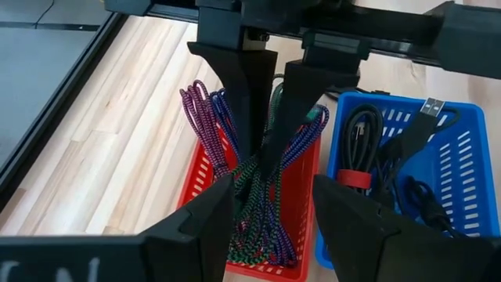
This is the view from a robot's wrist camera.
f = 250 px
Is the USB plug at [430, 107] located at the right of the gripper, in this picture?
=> Yes
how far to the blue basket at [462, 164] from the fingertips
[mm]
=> 194 mm
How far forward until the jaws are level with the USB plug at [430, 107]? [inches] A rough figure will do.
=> 4 in
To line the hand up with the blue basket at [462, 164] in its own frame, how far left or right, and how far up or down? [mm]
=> Right 165 mm and down 33 mm
